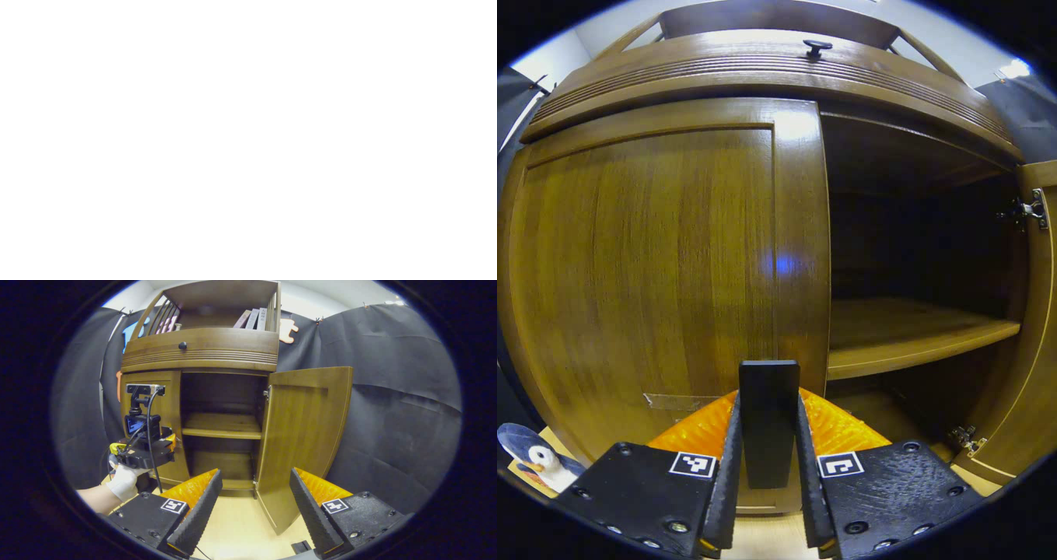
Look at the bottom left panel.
What's the straight distance from the wooden shoe cabinet seen at <202, 351> over to the round knob seen at <182, 345>?
69 millimetres
is the round knob seen at <182, 345> further away than 170 millimetres from cam
yes
Is the wooden shoe cabinet seen at <202, 351> less than 590 millimetres out from the lens?
yes
What depth would a depth sensor at the camera report for the surface at <188, 330>?
310 millimetres
i need the depth for the surface at <278, 376>
333 millimetres
From the camera, how far is the shelf seen at <222, 427>?
498 millimetres
